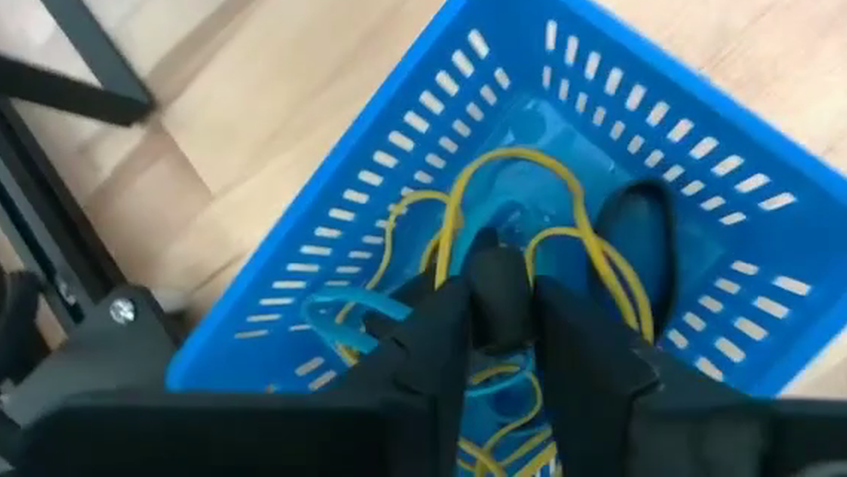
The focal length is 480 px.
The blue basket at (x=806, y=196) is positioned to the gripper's right.
